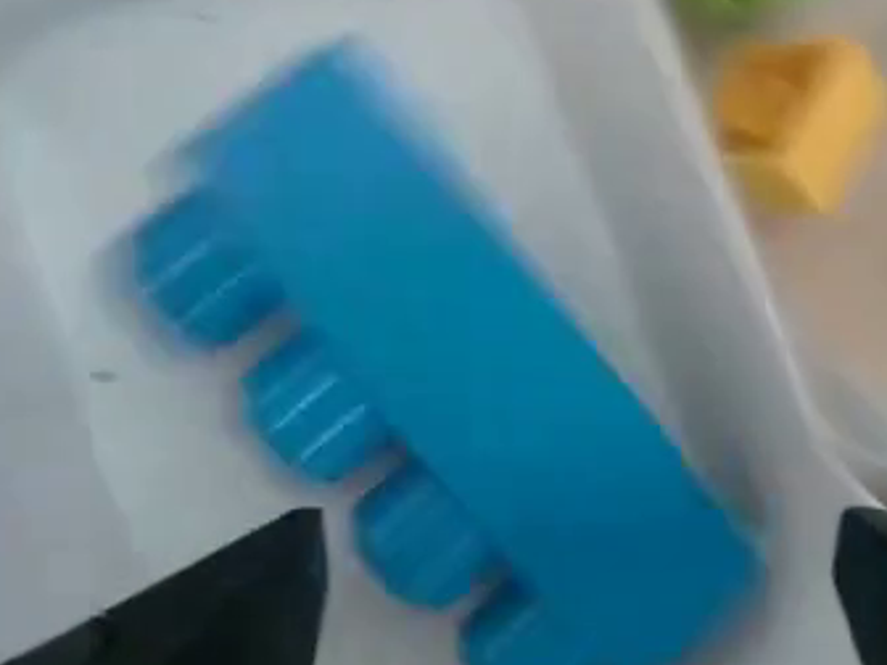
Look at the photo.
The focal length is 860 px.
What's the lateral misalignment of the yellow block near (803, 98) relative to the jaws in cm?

right by 5

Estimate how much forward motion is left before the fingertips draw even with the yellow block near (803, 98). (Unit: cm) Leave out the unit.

8

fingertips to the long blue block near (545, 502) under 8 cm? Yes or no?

yes

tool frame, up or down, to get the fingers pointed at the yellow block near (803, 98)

up

